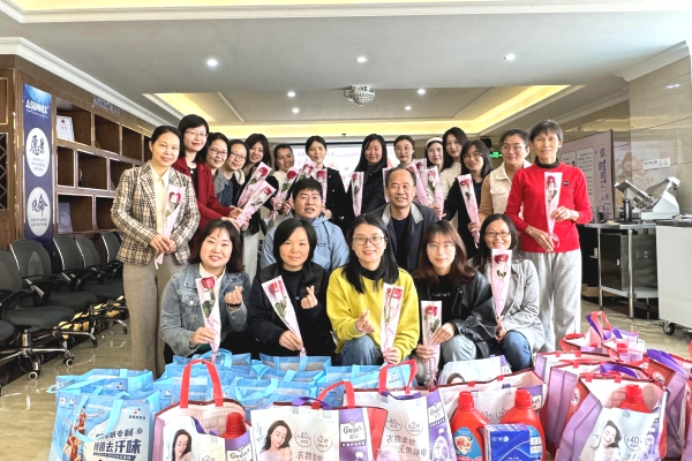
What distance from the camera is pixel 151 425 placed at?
1.39m

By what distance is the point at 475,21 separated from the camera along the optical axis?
13.1 ft

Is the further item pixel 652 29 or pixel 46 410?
pixel 652 29

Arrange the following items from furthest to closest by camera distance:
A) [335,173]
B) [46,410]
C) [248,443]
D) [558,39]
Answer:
[558,39], [335,173], [46,410], [248,443]

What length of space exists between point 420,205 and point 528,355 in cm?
100

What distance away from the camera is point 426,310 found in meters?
1.87

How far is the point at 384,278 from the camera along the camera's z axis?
205 cm

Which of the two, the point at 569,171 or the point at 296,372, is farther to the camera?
the point at 569,171

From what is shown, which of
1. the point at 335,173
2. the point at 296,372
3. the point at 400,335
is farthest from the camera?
the point at 335,173

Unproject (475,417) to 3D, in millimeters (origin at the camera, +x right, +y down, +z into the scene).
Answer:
(398, 575, 1469)

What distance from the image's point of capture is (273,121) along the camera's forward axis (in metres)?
9.57

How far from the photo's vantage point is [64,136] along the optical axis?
5074mm

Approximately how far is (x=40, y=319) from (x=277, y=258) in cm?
205

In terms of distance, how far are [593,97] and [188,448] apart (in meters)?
7.41

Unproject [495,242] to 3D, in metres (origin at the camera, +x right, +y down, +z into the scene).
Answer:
(0.73, 0.06, 2.35)

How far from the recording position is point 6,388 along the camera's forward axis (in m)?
3.14

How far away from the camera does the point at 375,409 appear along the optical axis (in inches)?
54.4

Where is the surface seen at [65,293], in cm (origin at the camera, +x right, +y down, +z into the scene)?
(-234, 52, 398)

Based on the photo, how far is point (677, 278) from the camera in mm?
4094

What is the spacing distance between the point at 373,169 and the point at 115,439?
2585mm

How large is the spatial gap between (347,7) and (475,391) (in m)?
3.17

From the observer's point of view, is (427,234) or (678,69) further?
(678,69)

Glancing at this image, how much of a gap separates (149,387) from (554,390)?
1368 millimetres
